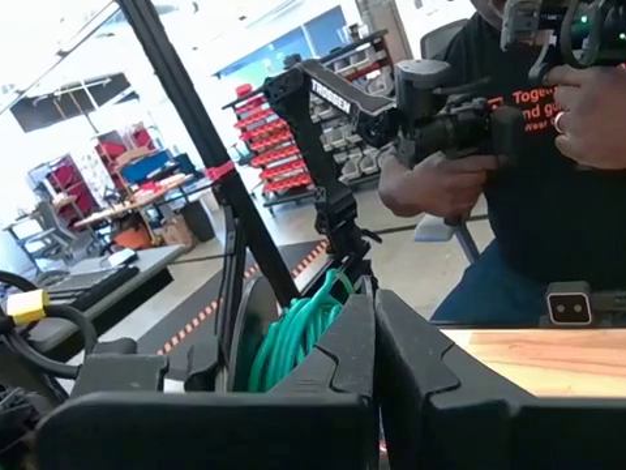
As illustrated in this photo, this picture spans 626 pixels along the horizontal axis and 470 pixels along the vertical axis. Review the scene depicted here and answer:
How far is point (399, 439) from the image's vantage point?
0.251ft

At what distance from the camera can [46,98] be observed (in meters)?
4.628

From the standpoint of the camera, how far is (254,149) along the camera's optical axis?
12.651ft

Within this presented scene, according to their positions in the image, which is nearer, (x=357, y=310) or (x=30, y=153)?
(x=357, y=310)

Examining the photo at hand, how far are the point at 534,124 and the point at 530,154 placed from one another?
5.0 centimetres

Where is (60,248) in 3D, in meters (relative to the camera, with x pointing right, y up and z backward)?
(-2.569, -0.140, -4.421)

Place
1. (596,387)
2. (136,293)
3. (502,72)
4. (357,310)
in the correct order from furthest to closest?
(136,293) → (502,72) → (596,387) → (357,310)

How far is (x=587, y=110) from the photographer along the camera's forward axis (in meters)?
0.390

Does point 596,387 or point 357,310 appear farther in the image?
point 596,387

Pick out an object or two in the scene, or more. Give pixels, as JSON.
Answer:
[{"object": "teal-green cord", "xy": [292, 342]}]

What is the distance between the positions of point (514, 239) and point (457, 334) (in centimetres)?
30.1

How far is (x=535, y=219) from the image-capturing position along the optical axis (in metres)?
0.713

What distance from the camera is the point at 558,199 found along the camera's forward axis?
0.667m

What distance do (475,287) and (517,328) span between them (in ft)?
1.036

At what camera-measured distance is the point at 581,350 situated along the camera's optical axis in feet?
1.516

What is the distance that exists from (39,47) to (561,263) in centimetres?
508.7

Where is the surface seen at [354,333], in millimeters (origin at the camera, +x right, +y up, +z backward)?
(8, -19, -79)

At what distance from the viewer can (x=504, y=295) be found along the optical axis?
0.793 meters
